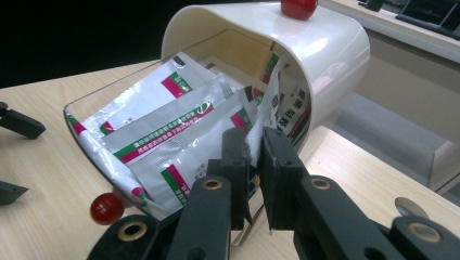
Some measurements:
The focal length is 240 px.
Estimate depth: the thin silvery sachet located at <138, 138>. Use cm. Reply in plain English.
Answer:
Seen from the camera, the thin silvery sachet located at <138, 138> lies at a depth of 11.5 centimetres.
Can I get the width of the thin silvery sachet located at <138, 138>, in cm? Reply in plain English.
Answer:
The breadth of the thin silvery sachet located at <138, 138> is about 1.5 centimetres.
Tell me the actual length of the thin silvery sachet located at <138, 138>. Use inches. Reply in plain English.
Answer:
In the real world, the longest dimension of the thin silvery sachet located at <138, 138> is about 2.9 inches.
